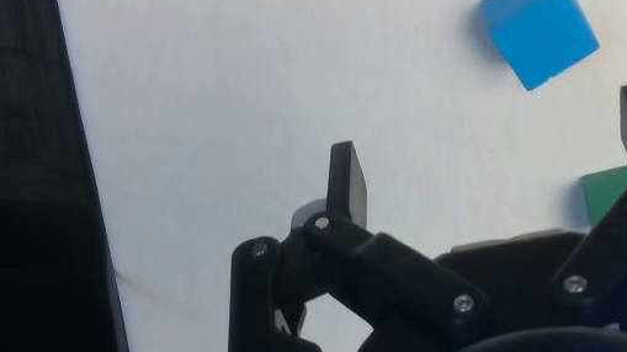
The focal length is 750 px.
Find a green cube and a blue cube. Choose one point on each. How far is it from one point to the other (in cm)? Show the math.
Green cube: at (604, 187), depth: about 54.5 cm
Blue cube: at (540, 31), depth: about 43.9 cm
Offset across the image: about 10.7 cm
Depth offset = 54.5 - 43.9 = 10.6 cm
Total distance = sqrt(offset across the image^2 + depth offset^2) = sqrt(10.7^2 + 10.6^2) = 15.1 cm
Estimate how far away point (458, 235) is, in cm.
59.6
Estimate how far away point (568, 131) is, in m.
0.537
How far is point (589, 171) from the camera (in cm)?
55.7
